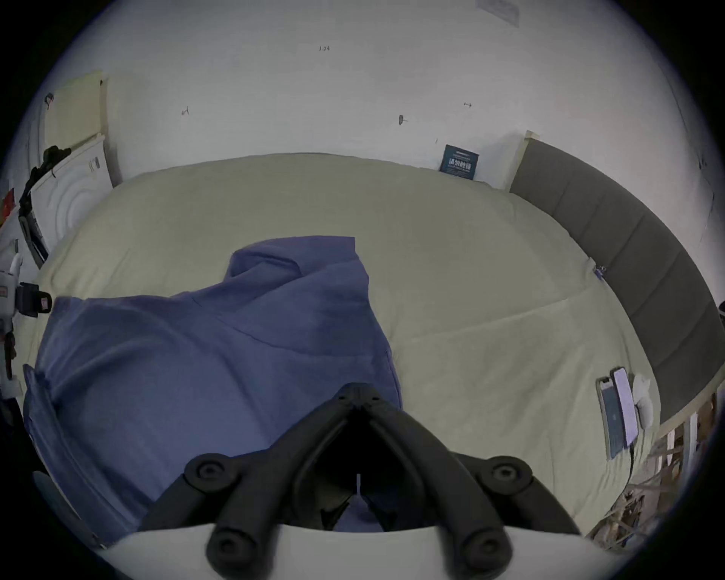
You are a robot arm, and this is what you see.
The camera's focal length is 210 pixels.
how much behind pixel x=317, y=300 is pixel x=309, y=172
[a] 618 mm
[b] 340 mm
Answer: [b]
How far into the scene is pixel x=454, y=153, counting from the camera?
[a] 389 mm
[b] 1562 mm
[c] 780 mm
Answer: [c]
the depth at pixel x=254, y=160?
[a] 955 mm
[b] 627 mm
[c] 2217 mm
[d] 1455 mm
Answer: [b]
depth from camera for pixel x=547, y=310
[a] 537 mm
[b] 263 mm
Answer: [b]
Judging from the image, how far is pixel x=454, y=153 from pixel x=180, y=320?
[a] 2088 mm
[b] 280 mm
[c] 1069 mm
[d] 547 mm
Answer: [c]
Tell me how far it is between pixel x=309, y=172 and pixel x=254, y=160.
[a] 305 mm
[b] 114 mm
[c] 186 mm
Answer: [a]
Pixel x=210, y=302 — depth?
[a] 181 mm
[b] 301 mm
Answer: [a]
